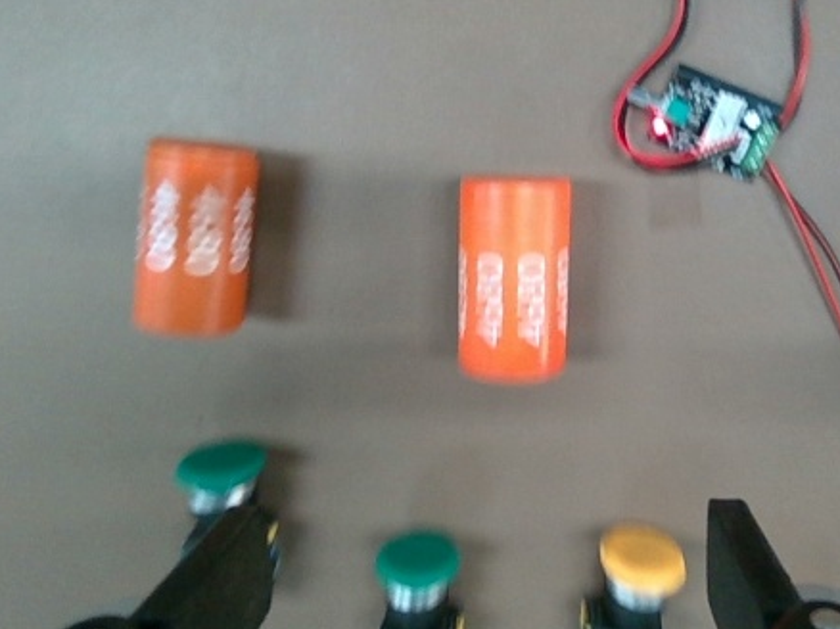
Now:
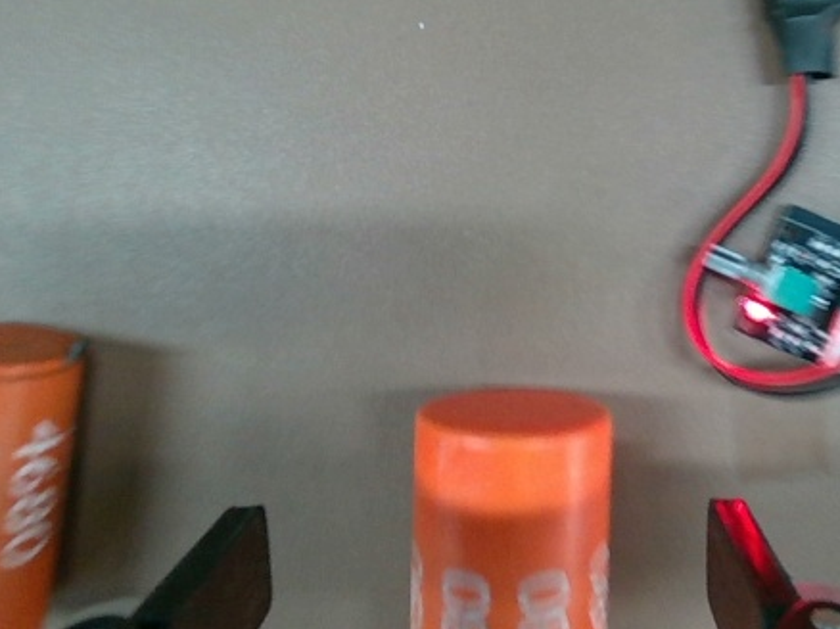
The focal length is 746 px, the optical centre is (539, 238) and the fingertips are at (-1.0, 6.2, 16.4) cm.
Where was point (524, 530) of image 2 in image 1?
[522, 233]
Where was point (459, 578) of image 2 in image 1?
[486, 258]
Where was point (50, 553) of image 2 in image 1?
[248, 271]
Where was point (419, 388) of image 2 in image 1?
[459, 176]
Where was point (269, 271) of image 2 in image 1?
[367, 107]
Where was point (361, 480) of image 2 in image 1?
[425, 232]
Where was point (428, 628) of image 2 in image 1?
[470, 291]
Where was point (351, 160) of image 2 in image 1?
[416, 38]
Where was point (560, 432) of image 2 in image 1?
[541, 183]
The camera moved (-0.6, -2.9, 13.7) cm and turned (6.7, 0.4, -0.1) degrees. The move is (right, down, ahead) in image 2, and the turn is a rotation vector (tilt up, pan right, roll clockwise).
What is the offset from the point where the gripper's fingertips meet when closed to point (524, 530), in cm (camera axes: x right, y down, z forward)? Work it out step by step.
In image 1: (522, 233)
Lens distortion: small
With the camera's turn undone = (522, 233) rotated by (-6.7, -0.4, 0.1) degrees = (517, 321)
Disparity in y = 321 - 530 = -209 px
Pixels from centre = 321 - 238 = 83 px
Depth = (focal length · move down - pixels from centre · move ahead) / disparity = (746 · (-2.9) - 83 · 13.7) / (-209) = (-2163.4 - 1137.1) / (-209) = -3300.5 / (-209) = 15.8 cm
Right of the camera = (x - centre x) · depth / focal length = (524 - 539) · 15.8 / 746 = -0.3 cm
Down from the camera = (y - centre y) · depth / focal length = (530 - 238) · 15.8 / 746 = 6.2 cm
From the fingertips = (right, down, depth) - fingertips = (-0.3, 6.2, 15.8) - (-1.0, 6.2, 16.4) = (0.7, 0.0, -0.6) cm
Would the fingertips close on that exact spot? yes
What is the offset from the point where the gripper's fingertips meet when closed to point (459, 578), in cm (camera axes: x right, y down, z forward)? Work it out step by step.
In image 1: (486, 258)
Lens distortion: small
With the camera's turn undone = (486, 258) rotated by (-6.7, -0.4, 0.1) degrees = (480, 346)
Disparity in y = 346 - 578 = -232 px
Pixels from centre = 346 - 238 = 108 px
Depth = (focal length · move down - pixels from centre · move ahead) / disparity = (746 · (-2.9) - 108 · 13.7) / (-232) = (-2163.4 - 1479.6) / (-232) = -3643 / (-232) = 15.7 cm
Right of the camera = (x - centre x) · depth / focal length = (459 - 539) · 15.7 / 746 = -1.7 cm
Down from the camera = (y - centre y) · depth / focal length = (578 - 238) · 15.7 / 746 = 7.2 cm
From the fingertips = (right, down, depth) - fingertips = (-1.7, 7.2, 15.7) - (-1.0, 6.2, 16.4) = (-0.7, 1.0, -0.7) cm
Would the fingertips close on that exact spot? yes
